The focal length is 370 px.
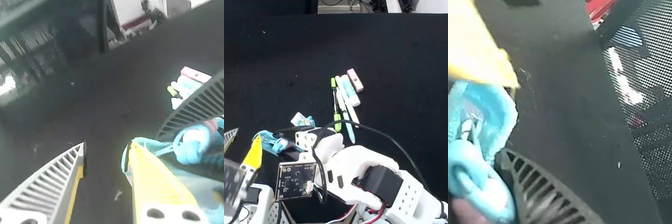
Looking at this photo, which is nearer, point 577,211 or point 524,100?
point 577,211

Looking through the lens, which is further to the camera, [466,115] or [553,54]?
[553,54]

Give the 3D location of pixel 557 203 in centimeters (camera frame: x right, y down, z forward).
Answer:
(-0.1, 2.6, 10.8)

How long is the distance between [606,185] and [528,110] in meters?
0.129

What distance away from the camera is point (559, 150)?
1.348 ft

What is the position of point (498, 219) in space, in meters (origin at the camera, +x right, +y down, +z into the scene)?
(-0.018, 0.031, 0.107)

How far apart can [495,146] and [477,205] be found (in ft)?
0.101

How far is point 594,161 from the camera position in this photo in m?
0.445

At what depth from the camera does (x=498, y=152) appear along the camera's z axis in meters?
0.130

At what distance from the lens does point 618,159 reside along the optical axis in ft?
1.569

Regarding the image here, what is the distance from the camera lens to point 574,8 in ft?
1.799

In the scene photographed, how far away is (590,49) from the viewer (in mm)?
533

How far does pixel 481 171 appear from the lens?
0.105 meters

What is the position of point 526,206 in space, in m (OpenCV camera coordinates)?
(-0.009, 0.027, 0.106)

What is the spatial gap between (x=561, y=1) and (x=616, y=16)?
0.469 ft

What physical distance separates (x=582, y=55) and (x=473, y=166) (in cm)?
42.7

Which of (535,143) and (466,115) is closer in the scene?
(466,115)

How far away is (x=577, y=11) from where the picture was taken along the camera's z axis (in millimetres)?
550

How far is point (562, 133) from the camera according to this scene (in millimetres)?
424

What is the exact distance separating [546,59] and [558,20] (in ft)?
0.272

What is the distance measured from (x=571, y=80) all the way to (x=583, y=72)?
33mm
